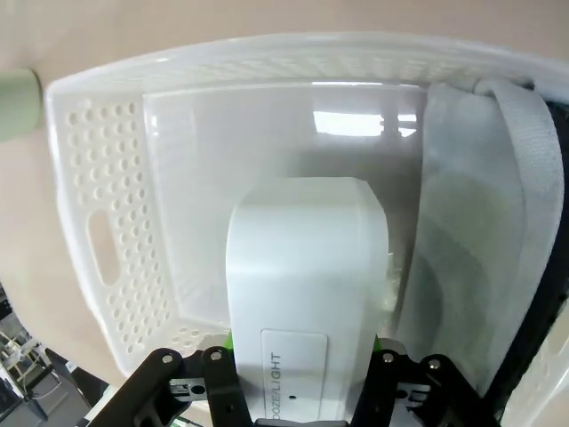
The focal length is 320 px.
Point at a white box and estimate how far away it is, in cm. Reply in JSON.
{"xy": [302, 268], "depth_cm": 8.0}
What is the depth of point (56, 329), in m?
0.449
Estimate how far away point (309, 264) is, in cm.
8.0
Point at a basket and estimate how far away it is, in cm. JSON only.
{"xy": [99, 178], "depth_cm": 17.2}
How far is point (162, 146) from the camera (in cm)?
20.7
